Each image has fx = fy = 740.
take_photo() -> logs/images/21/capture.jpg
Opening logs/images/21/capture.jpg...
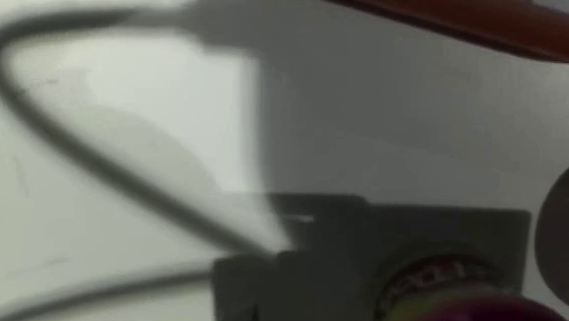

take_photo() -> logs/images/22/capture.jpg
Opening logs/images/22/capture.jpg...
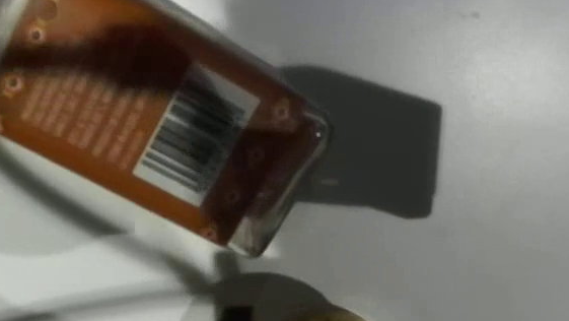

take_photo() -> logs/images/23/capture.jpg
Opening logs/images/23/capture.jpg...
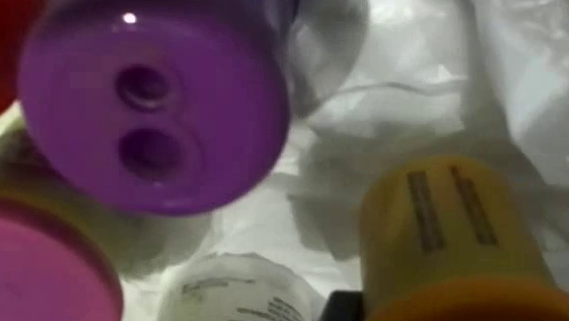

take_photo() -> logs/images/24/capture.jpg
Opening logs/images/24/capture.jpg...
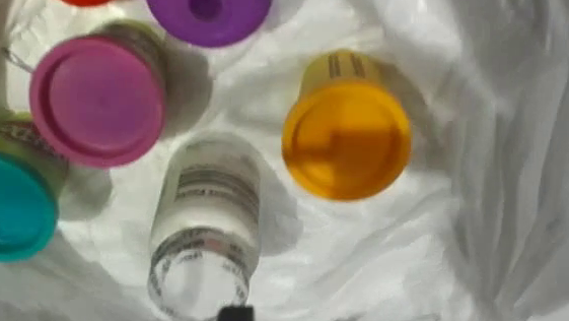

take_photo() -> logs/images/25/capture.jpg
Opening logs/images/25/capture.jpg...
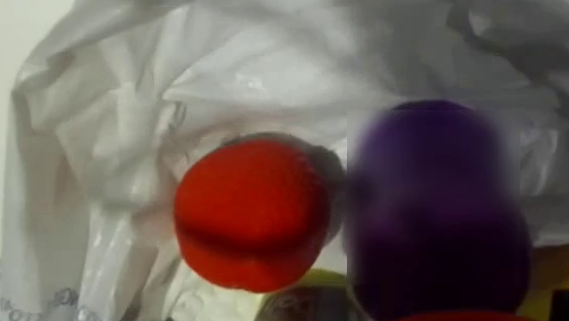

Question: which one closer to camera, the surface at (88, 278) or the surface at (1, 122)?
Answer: The surface at (88, 278).

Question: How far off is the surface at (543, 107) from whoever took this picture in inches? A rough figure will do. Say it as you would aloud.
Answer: Eight inches.

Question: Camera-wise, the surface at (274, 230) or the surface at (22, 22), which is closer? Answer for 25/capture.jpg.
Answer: The surface at (274, 230).

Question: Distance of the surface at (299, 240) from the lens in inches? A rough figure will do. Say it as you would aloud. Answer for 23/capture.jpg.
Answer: Eight inches.

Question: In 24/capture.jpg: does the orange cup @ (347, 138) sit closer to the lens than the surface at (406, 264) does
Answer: Yes.

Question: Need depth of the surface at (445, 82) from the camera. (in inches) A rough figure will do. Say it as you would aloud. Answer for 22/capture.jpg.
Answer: Nine inches.

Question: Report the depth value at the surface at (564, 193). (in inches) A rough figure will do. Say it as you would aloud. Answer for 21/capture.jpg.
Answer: Eight inches.

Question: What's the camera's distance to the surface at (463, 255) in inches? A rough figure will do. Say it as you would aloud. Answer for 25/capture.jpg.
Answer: Six inches.

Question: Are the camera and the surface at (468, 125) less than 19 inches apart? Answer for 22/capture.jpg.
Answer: Yes.

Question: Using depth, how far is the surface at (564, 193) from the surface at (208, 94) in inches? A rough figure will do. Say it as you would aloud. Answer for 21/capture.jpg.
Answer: Four inches.

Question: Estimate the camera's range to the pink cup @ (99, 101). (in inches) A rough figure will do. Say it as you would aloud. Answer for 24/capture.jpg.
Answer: Eleven inches.

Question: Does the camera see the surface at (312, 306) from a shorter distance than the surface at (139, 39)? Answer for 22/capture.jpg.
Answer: No.

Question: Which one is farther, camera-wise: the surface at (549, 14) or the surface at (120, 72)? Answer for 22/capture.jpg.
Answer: The surface at (549, 14).

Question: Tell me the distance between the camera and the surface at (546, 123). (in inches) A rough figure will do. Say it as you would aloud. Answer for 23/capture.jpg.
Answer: Six inches.

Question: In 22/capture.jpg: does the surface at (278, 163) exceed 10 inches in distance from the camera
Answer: No.

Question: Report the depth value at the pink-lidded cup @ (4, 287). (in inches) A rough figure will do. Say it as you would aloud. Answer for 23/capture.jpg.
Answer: Six inches.

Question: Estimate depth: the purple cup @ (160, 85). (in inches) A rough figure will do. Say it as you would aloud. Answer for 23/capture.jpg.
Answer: Five inches.

